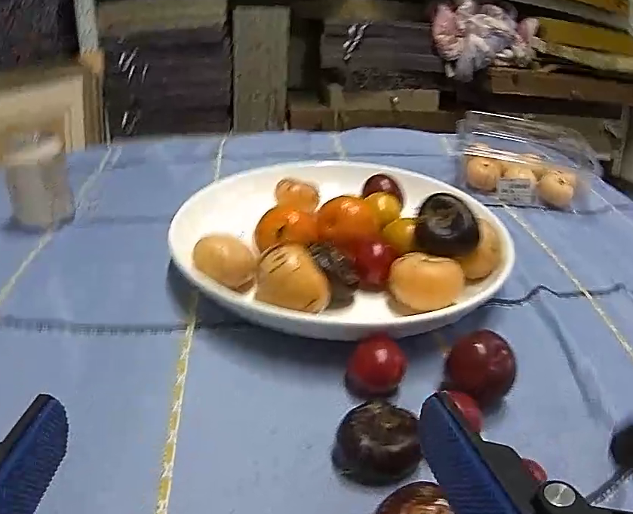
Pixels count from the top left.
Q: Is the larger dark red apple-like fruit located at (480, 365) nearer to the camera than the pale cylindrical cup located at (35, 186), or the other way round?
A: The larger dark red apple-like fruit is nearer.
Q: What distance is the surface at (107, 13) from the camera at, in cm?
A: Around 115.0 centimeters.
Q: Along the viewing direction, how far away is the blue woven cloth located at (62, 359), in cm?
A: Maybe 24.9 centimeters.
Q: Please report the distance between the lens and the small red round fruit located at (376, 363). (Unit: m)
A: The depth is 0.233 meters.
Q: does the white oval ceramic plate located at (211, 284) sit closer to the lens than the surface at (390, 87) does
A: Yes
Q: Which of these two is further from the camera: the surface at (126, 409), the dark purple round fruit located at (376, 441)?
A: Probably the surface at (126, 409).
